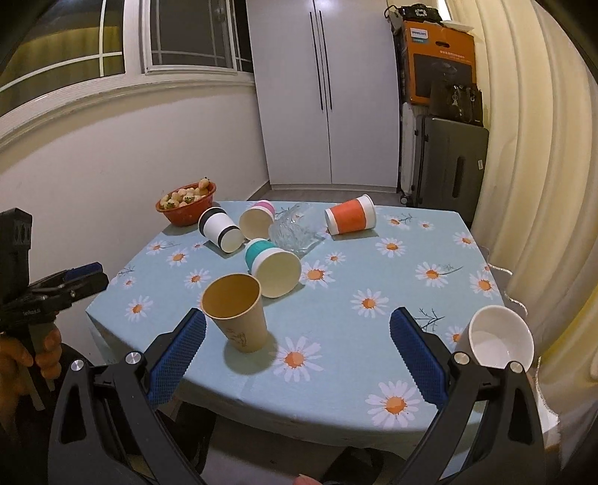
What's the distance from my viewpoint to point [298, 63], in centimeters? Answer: 120.6 centimeters
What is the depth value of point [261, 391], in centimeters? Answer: 22.6 centimeters
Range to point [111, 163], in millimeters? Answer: 575 millimeters
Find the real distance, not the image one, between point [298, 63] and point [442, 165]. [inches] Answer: 45.4 inches
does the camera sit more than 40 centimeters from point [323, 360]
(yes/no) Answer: no
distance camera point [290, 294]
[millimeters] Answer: 352 millimeters
